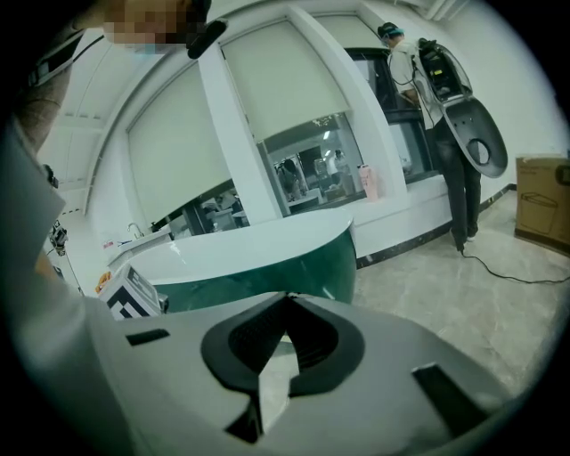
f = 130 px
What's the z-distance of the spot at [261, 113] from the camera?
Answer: 0.864 m
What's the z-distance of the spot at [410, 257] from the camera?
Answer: 0.743 m
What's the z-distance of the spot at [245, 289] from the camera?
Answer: 0.302 m
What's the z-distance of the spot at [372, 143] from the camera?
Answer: 0.766 m
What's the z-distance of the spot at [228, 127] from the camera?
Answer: 0.793 m
